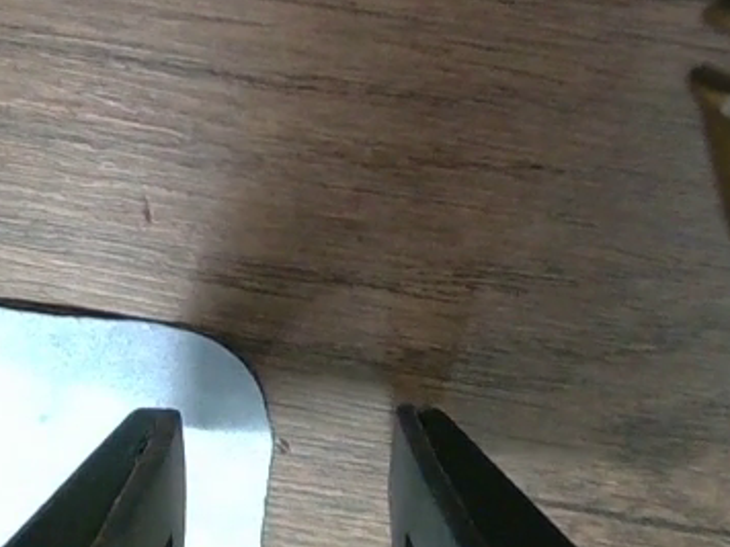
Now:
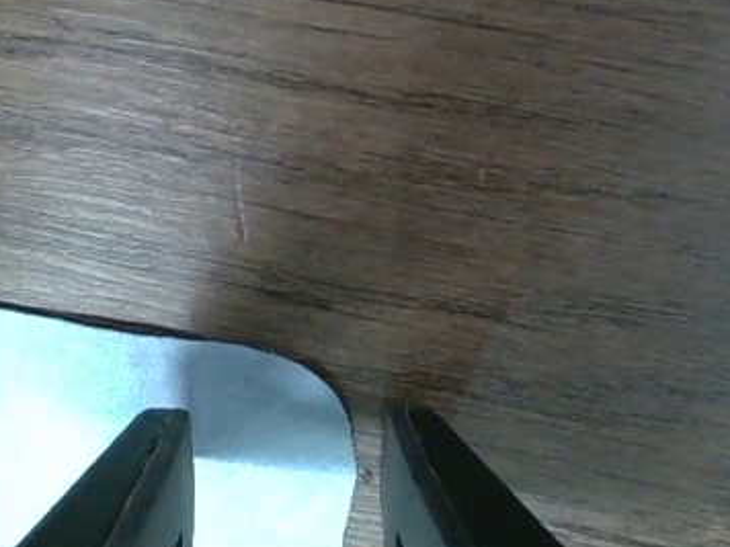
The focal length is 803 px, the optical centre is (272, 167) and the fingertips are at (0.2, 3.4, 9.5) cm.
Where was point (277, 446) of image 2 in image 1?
[195, 418]
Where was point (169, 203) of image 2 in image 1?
[79, 189]
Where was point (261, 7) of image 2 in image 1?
out of view
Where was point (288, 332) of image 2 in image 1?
[198, 309]
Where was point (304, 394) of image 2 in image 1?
[215, 366]
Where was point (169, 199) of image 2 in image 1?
[79, 185]
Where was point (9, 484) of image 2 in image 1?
out of view
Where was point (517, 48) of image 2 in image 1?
[391, 31]
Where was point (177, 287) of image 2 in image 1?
[92, 269]
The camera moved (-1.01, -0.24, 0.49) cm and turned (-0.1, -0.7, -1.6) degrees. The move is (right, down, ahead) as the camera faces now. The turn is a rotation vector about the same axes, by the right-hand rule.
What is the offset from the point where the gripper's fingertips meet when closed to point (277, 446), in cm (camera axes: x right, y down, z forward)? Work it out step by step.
Match in image 1: (195, 418)
Lens distortion: small
With the camera's turn undone = (195, 418) rotated by (0.1, 0.7, 1.6) degrees = (198, 414)
Parallax in x = 198 − 277 = -79 px
Pixels from centre = 198 − 272 = -74 px
Depth = (focal length × move right − pixels from centre × move ahead) / parallax = (803 × (-1.01) − (-74) × 0.49) / (-79) = (-811.03 − (-36.26)) / (-79) = -774.77 / (-79) = 9.8 cm
Right of the camera = (x − centre x) × depth / focal length = (277 − 272) × 9.8 / 803 = 0.1 cm
Down from the camera = (y − centre y) × depth / focal length = (446 − 167) × 9.8 / 803 = 3.4 cm
Offset = (right, down, depth) − fingertips = (0.1, 3.4, 9.8) − (0.2, 3.4, 9.5) = (-0.1, 0.0, 0.3) cm
Is that point where the fingertips would close? yes
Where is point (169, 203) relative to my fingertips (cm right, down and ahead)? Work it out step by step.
Match in image 1: (79, 189)
Lens distortion: small
With the camera's turn undone = (79, 189) rotated by (0.1, 0.7, 1.6) degrees = (89, 182)
Parallax in x = 89 − 169 = -80 px
Pixels from centre = 89 − 272 = -183 px
Depth = (focal length × move right − pixels from centre × move ahead) / parallax = (803 × (-1.01) − (-183) × 0.49) / (-80) = (-811.03 − (-89.67)) / (-80) = -721.36 / (-80) = 9.0 cm
Right of the camera = (x − centre x) × depth / focal length = (169 − 272) × 9.0 / 803 = -1.2 cm
Down from the camera = (y − centre y) × depth / focal length = (203 − 167) × 9.0 / 803 = 0.4 cm
Offset = (right, down, depth) − fingertips = (-1.2, 0.4, 9.0) − (0.2, 3.4, 9.5) = (-1.4, -3.0, -0.5) cm
Is that point where the fingertips would close? no
